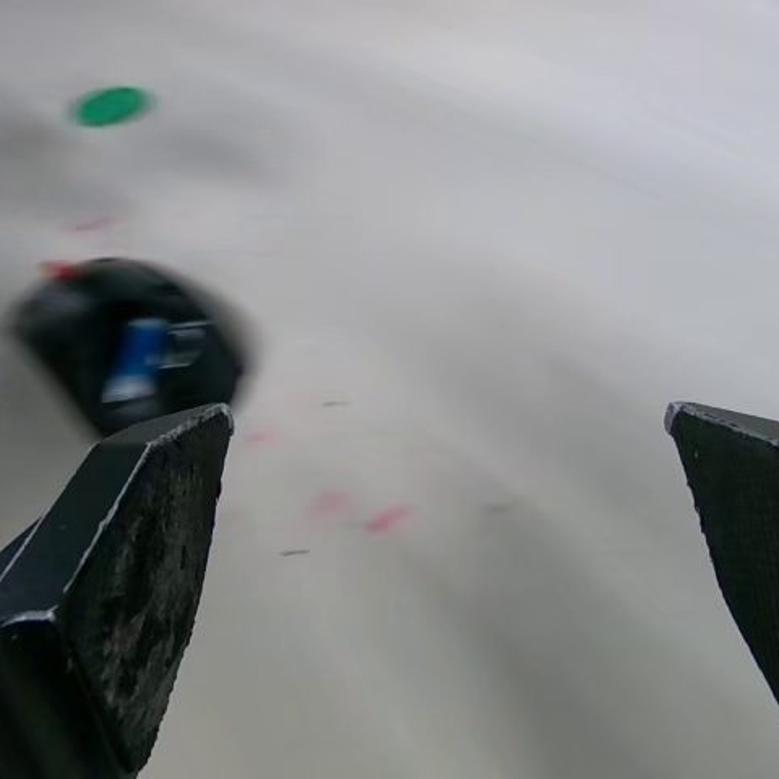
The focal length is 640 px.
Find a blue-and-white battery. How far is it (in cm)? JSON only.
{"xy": [140, 357], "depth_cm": 20.9}
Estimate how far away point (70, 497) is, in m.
0.065
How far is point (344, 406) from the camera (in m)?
0.219
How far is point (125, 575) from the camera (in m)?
0.064
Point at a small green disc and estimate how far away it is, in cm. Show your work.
Position in the image: (122, 104)
Endpoints: (76, 115), (148, 97)
Size in pixels = √((148 - 76)² + (115 - 97)²) = 74 px
Real size ≈ 4.8 cm
Depth = focal length · real size / size in pixels = 640 · 4.8 / 74 = 41.5 cm
